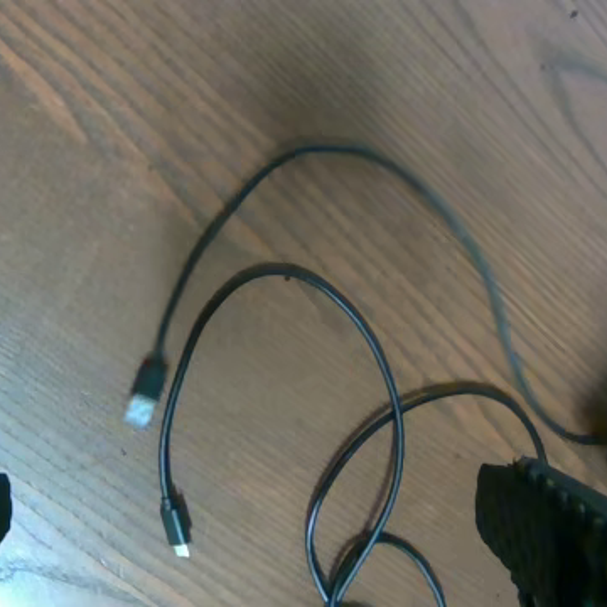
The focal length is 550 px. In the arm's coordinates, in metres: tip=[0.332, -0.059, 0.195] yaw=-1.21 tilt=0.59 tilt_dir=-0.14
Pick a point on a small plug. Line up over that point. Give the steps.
Small plug: pixel (149, 381)
Spot straight below the gripper: (124, 386)
Gap right in the image ≈ 0.013 m
Gap up in the image ≈ 0.001 m
Image right, in the arm's axes = (cos(yaw), sin(yaw)) = (cos(-1.21), sin(-1.21)) = (0.353, -0.936)
Image up, in the arm's axes = (-sin(yaw), cos(yaw)) = (0.936, 0.353)
Move = gap right × image right + gap up × image up = 0.013 × (0.353, -0.936) + 0.001 × (0.936, 0.353) = (0.006, -0.012) m
New position = tip + move = (0.332, -0.059) + (0.006, -0.012) = (0.338, -0.071) m
Length of the move = √(0.006² + (-0.012)²) = 0.013 m
Lined up before the move (within 0.02 m)? 0.013 < 0.02, so yes
